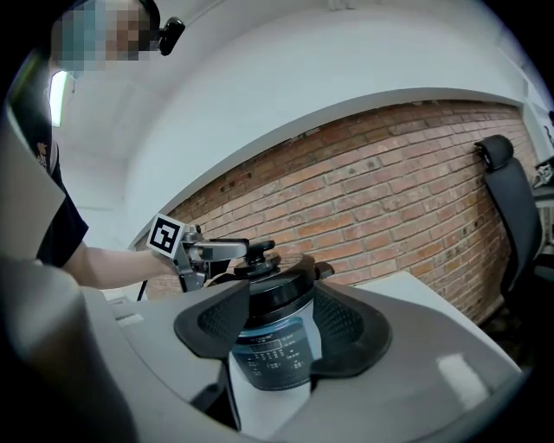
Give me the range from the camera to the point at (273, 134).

0.472 m

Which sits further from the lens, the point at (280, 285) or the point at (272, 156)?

The point at (272, 156)

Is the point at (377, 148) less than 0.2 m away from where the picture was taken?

No

